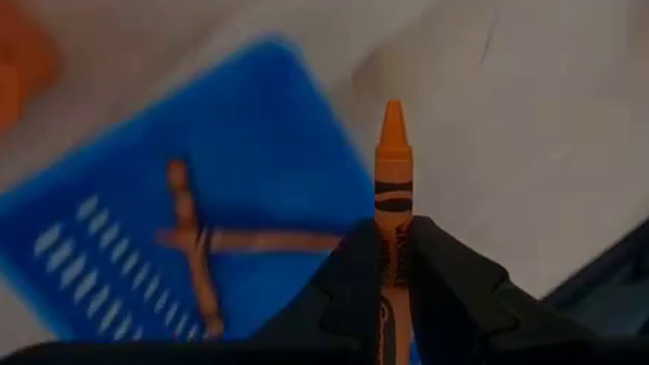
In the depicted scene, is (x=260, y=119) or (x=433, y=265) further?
(x=260, y=119)

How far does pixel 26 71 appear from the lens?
18.3cm

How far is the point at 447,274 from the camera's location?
0.075m

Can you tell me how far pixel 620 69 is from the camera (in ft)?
0.665

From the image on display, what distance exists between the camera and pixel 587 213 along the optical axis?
0.226m

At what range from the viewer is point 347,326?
2.34 inches

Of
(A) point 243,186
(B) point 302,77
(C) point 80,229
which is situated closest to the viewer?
(B) point 302,77

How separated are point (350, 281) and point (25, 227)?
0.135 metres

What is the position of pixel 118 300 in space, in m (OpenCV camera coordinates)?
(-0.078, 0.045, 0.186)

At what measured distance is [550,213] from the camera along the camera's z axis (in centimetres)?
22.4

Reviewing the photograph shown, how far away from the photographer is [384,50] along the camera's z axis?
19.5 centimetres

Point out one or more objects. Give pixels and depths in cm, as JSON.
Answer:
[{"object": "orange crayon", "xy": [392, 166], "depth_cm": 9.6}, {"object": "blue basket", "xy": [135, 252], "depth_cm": 20.4}]

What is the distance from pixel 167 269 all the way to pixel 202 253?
0.065 feet

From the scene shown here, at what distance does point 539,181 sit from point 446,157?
0.159 feet

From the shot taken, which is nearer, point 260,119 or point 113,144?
point 113,144

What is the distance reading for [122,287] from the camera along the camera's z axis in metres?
0.190

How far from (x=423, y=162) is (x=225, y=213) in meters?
0.091

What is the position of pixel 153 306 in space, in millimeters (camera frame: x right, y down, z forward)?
(-70, 50, 201)
